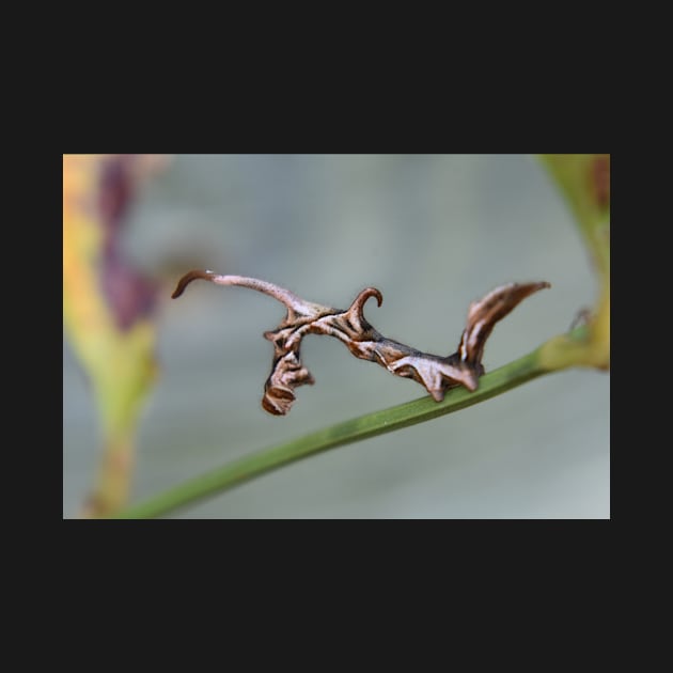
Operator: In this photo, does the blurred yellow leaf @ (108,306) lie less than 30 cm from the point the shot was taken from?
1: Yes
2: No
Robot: 1: Yes
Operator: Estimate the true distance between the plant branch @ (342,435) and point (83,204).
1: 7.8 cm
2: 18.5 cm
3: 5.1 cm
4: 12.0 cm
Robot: 3: 5.1 cm
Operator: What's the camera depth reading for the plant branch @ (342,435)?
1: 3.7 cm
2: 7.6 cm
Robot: 2: 7.6 cm
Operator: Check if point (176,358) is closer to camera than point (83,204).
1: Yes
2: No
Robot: 2: No
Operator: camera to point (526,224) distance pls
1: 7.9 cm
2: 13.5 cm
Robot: 2: 13.5 cm
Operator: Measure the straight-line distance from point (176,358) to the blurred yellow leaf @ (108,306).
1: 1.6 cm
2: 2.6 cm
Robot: 2: 2.6 cm
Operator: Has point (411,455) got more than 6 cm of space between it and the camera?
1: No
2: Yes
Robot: 2: Yes
